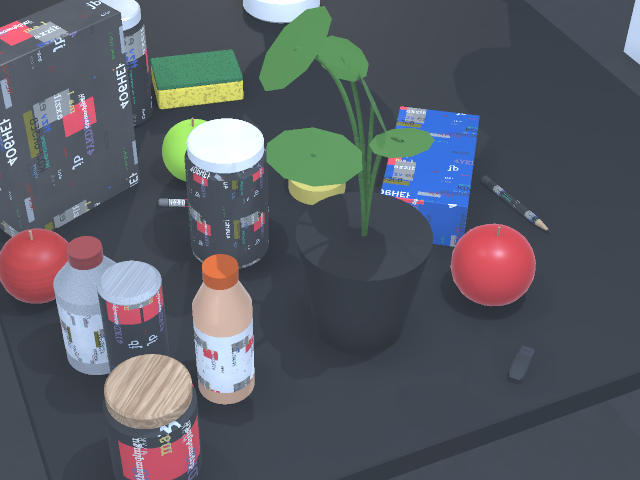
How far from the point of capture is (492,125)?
1.301 meters

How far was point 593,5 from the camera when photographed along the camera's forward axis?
301.4 centimetres

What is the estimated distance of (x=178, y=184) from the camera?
3.943 feet

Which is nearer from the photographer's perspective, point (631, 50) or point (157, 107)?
point (157, 107)

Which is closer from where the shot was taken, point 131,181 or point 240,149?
point 240,149

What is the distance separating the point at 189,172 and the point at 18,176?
0.177 meters

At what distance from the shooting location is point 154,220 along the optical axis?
1153mm

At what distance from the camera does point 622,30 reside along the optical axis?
2911mm

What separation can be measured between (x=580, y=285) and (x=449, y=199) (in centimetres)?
15.8

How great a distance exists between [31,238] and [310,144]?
1.134 feet

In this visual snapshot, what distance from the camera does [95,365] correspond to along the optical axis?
38.43 inches

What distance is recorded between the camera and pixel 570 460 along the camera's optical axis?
1.809 meters

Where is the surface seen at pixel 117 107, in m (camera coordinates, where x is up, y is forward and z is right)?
(0.138, 1.123, -0.211)

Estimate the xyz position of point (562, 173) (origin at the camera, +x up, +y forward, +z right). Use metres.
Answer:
(0.076, 1.231, 0.277)

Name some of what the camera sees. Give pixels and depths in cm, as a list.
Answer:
- sponge [196,79]: 130.4 cm
- plug [520,364]: 99.4 cm

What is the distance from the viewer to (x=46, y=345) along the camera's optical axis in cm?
101.1

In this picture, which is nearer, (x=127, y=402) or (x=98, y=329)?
(x=127, y=402)

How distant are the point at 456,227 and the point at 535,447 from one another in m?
0.835
